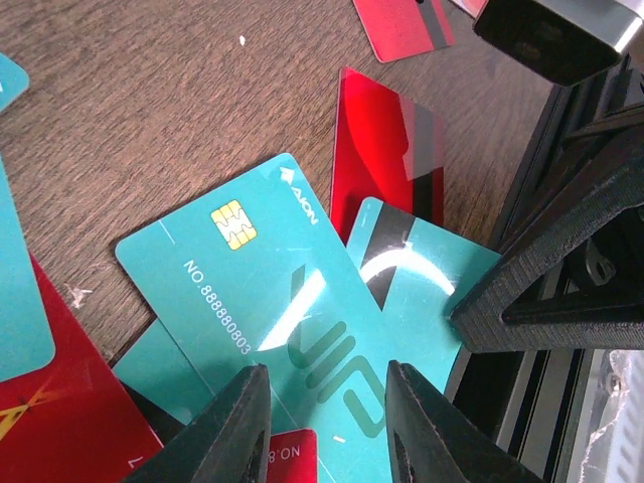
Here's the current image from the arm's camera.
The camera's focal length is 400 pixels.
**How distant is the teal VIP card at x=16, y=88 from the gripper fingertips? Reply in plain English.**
The teal VIP card at x=16, y=88 is located 4 inches from the end effector's fingertips.

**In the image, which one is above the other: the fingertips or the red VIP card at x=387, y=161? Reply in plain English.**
In the image, the red VIP card at x=387, y=161 is above the fingertips.

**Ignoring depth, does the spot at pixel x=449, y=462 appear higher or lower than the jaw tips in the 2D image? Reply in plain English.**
In the 2D image, the spot at pixel x=449, y=462 appears lower than the jaw tips.

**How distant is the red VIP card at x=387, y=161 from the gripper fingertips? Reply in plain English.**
The red VIP card at x=387, y=161 is located 3 inches from the end effector's fingertips.

